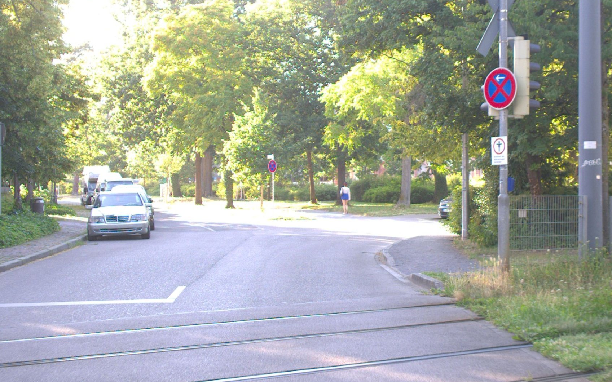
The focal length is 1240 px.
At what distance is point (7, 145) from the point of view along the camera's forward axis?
3784 cm

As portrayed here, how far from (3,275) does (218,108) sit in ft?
184

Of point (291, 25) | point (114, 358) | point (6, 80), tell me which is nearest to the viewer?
point (114, 358)

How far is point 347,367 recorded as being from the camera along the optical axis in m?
9.99

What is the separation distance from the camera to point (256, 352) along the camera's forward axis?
10724 millimetres

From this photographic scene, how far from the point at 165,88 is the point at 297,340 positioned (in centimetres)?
6835

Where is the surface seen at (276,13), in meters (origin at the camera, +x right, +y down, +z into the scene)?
(-1.86, -11.07, 77.47)

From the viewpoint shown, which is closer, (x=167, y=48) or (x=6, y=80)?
(x=6, y=80)

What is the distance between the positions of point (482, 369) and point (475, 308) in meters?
4.68

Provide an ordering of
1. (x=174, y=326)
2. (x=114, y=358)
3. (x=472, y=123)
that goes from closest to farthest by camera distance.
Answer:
(x=114, y=358)
(x=174, y=326)
(x=472, y=123)

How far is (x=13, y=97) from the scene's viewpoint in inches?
1527

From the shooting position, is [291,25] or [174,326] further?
[291,25]

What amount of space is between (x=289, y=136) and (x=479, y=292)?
59.8 meters

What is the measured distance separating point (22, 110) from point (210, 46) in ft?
124

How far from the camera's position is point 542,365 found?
997cm

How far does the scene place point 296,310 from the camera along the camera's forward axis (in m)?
14.4

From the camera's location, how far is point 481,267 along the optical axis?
20.9 metres

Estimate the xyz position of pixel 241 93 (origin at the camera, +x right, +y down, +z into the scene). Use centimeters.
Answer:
(-402, -604, 7679)

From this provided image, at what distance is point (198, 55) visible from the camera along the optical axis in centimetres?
7579

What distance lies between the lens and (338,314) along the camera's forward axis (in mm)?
14107

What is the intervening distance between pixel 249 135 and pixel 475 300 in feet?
168

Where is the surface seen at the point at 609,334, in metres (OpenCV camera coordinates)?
(2.97, 1.39, 12.08)

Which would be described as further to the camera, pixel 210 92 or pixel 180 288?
pixel 210 92
